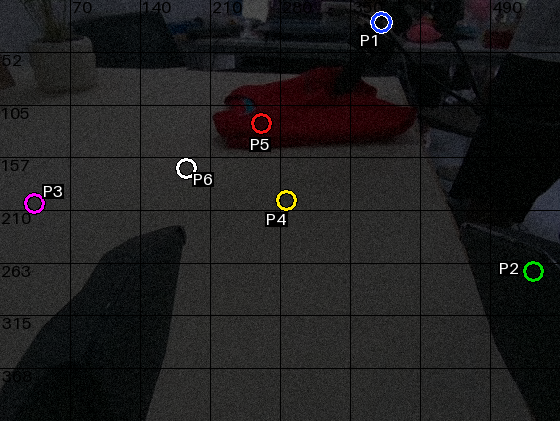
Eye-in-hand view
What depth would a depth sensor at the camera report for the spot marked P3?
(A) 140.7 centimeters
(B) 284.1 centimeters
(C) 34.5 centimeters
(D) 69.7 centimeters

(C) 34.5 centimeters

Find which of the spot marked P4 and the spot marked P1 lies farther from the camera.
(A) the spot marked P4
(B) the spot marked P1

(B) the spot marked P1

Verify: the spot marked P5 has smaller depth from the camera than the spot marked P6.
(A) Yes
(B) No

(B) No

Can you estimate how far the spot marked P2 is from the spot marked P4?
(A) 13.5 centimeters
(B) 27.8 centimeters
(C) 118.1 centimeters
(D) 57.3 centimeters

(B) 27.8 centimeters

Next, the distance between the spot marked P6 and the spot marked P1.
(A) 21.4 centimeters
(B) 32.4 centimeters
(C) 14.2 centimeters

(B) 32.4 centimeters

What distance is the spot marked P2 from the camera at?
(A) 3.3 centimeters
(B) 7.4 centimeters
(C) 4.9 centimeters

(B) 7.4 centimeters

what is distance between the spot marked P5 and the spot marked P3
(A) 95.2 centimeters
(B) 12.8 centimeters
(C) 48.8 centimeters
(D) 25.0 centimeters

(D) 25.0 centimeters

